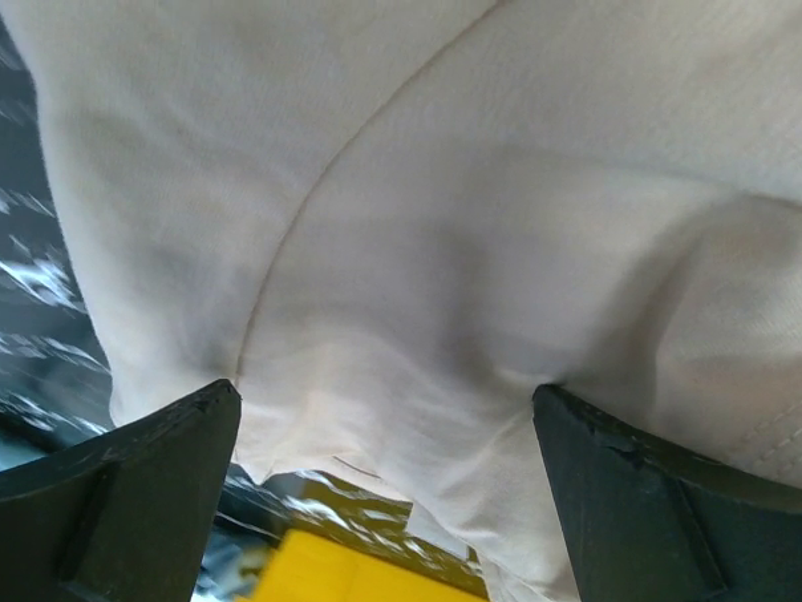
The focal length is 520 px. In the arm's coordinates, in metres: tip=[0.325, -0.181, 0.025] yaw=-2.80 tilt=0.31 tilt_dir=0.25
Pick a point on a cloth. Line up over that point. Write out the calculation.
Cloth: at (393, 215)
Spot straight below the gripper: (388, 388)
Error right in the image ≈ 0.000 m
Error up in the image ≈ 0.055 m
Image right, in the arm's axes = (cos(yaw), sin(yaw)) = (cos(-2.80), sin(-2.80)) = (-0.942, -0.335)
Image up, in the arm's axes = (-sin(yaw), cos(yaw)) = (0.335, -0.942)
Move = error right × image right + error up × image up = 0.000 × (-0.942, -0.335) + 0.055 × (0.335, -0.942) = (0.018, -0.052) m
New position = tip + move = (0.325, -0.181) + (0.018, -0.052) = (0.343, -0.233) m
Length of the move = √(0.018² + (-0.052)²) = 0.055 m
Already lined up (within 0.02 m)? 0.055 ≥ 0.02, so no
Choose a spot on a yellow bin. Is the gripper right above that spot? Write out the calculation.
Yellow bin: at (321, 590)
Spot straight below the gripper: (388, 388)
Error right in the image ≈ -0.039 m
Error up in the image ≈ -0.221 m
Image right, in the arm's axes = (cos(yaw), sin(yaw)) = (cos(-2.80), sin(-2.80)) = (-0.942, -0.335)
Image up, in the arm's axes = (-sin(yaw), cos(yaw)) = (0.335, -0.942)
Move = error right × image right + error up × image up = -0.039 × (-0.942, -0.335) + (-0.221) × (0.335, -0.942) = (-0.037, 0.221) m
New position = tip + move = (0.325, -0.181) + (-0.037, 0.221) = (0.288, 0.040) m
Length of the move = √((-0.037)² + 0.221²) = 0.224 m
Lined up (within 0.02 m)? 0.224 ≥ 0.02, so no
